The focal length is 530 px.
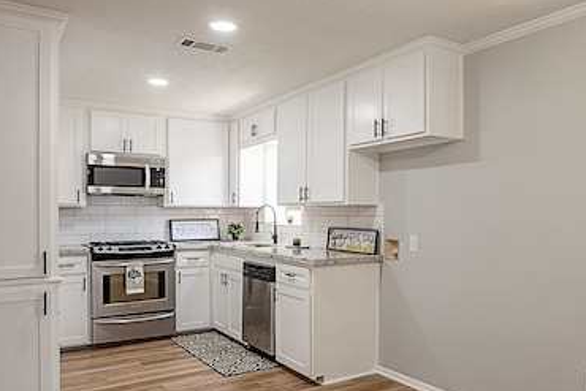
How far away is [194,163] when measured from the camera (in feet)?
20.5

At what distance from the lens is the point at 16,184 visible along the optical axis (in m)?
3.10

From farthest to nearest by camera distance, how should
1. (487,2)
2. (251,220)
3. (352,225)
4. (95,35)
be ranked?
(251,220) > (352,225) > (95,35) > (487,2)

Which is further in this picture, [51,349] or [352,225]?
[352,225]

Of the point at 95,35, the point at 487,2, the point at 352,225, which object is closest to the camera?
the point at 487,2

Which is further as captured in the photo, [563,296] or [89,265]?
[89,265]

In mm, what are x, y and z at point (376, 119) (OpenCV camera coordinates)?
(614, -553, 3837)

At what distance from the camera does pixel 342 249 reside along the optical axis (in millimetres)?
4647

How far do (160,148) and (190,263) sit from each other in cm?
130

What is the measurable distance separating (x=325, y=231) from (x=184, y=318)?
1.87 m

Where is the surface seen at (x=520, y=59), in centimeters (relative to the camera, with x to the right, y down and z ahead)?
(139, -84, 310)

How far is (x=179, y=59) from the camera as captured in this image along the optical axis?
407 centimetres

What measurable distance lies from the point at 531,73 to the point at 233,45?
194 cm

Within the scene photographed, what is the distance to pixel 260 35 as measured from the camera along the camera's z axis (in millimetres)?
3458

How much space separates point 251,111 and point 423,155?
2.52m

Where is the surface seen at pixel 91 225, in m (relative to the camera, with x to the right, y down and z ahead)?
(-2.09, 0.32, 6.02)

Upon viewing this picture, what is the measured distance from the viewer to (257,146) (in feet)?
20.1

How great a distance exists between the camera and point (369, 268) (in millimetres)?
4215

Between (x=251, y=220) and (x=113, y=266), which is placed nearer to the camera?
(x=113, y=266)

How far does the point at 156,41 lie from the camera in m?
3.67

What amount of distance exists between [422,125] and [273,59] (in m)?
1.24

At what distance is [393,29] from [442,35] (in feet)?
1.12

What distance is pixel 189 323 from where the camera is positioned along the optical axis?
5.81m
